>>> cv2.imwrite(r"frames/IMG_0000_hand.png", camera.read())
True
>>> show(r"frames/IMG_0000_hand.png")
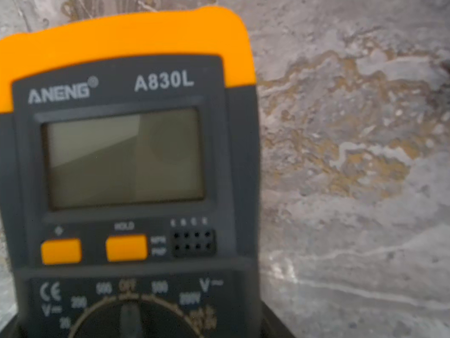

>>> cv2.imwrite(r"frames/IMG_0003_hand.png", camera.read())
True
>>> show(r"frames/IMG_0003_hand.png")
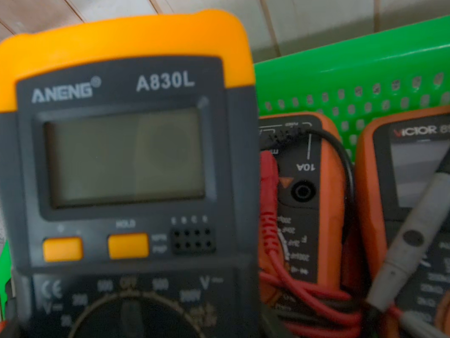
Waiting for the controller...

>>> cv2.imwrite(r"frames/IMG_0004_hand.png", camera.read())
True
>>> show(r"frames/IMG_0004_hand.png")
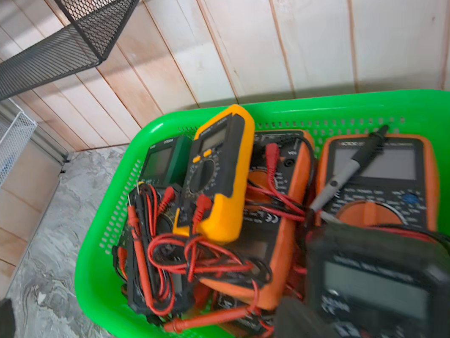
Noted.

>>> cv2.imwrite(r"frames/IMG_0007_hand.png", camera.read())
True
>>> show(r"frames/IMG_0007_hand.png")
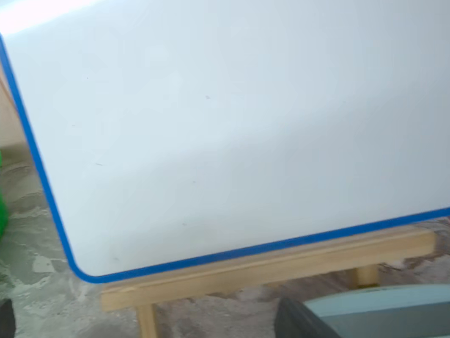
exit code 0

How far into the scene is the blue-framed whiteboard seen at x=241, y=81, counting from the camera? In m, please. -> approximately 0.186 m
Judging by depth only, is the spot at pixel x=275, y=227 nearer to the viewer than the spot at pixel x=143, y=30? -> nope
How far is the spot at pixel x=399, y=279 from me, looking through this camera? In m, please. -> approximately 0.304 m
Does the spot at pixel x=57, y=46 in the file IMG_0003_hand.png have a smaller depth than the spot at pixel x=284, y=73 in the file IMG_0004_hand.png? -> yep
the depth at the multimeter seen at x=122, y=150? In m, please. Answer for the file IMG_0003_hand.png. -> approximately 0.061 m
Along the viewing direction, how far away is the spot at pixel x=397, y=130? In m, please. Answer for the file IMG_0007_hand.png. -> approximately 0.214 m
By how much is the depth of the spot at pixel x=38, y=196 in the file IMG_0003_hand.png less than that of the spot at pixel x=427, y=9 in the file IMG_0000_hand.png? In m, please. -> 0.053 m
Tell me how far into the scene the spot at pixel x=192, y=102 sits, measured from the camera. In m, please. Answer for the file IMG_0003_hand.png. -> approximately 0.063 m
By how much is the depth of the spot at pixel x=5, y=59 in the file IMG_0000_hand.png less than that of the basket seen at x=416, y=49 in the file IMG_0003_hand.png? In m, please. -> 0.090 m
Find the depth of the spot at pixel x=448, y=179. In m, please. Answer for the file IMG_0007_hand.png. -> approximately 0.230 m
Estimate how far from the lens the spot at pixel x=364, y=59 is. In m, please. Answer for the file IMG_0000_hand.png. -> approximately 0.107 m
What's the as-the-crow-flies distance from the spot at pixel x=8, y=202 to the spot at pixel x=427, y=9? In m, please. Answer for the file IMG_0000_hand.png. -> approximately 0.138 m
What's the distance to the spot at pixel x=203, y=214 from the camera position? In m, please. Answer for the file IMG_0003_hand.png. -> approximately 0.065 m
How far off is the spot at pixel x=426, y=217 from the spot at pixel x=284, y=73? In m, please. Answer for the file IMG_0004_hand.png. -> approximately 0.237 m
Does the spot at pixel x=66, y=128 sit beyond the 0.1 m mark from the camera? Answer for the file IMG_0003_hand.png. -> nope
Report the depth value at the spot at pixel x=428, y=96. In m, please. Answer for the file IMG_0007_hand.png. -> approximately 0.210 m
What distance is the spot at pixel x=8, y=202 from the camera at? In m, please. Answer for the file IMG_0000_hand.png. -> approximately 0.061 m
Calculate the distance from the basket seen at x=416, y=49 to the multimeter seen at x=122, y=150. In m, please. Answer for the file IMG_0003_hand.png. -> approximately 0.144 m
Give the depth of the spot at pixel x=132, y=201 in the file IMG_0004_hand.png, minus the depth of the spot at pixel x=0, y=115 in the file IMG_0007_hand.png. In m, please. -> -0.106 m
